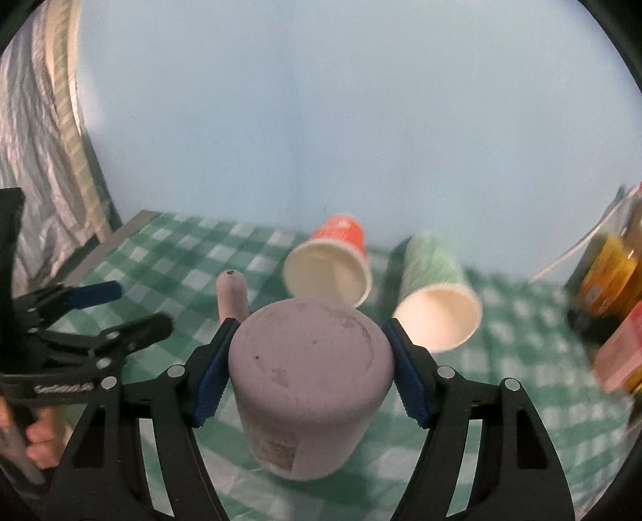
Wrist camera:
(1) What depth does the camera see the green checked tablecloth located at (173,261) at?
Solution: Depth: 319 mm.
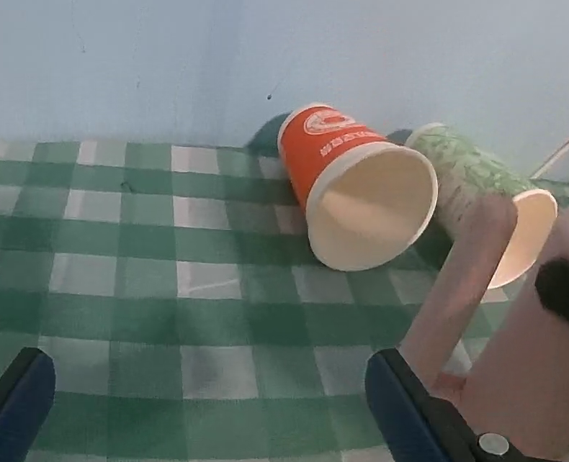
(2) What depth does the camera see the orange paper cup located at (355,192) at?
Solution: Depth: 320 mm.
